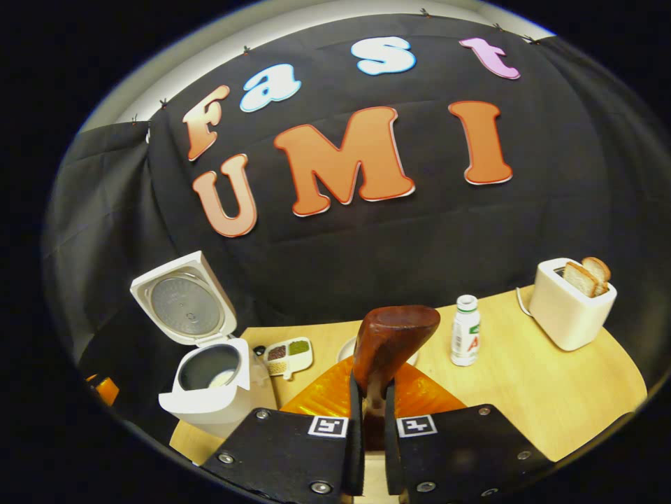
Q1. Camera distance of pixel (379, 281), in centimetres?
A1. 69.4 cm

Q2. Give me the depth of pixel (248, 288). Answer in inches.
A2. 33.1 in

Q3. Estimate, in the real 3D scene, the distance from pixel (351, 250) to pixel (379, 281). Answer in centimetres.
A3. 14.4 cm

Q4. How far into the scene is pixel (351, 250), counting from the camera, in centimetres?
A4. 67.7 cm

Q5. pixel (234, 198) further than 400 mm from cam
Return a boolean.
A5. true

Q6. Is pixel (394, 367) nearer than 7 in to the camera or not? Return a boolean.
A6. true

